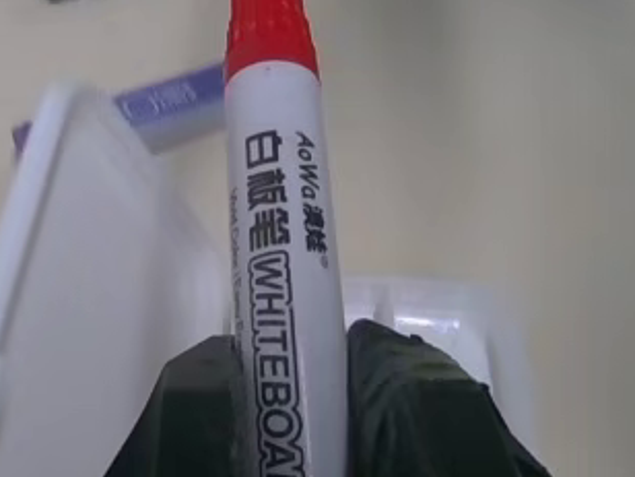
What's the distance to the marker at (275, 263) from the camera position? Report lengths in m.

Approximately 0.096 meters

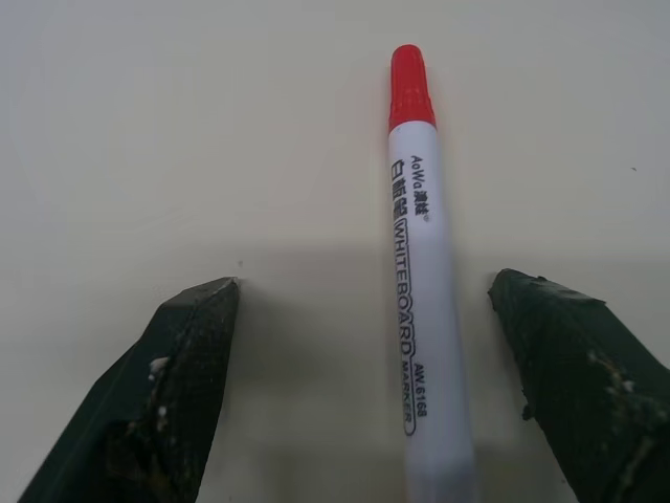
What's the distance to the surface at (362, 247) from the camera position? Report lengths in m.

Approximately 0.114 meters

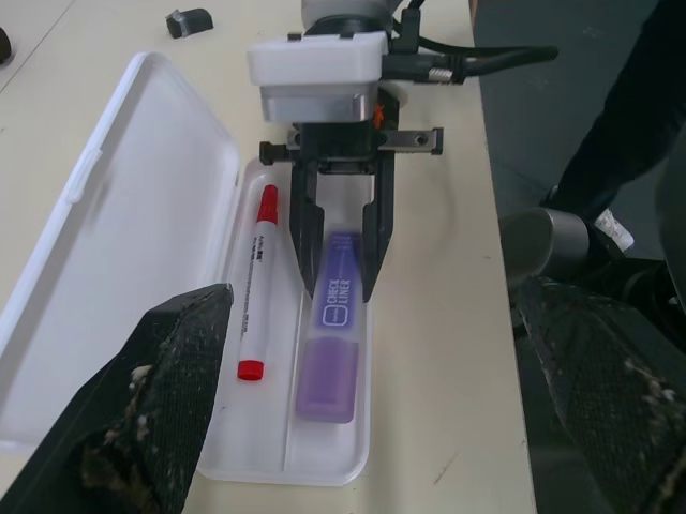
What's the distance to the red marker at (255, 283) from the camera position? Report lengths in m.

Approximately 0.249 meters

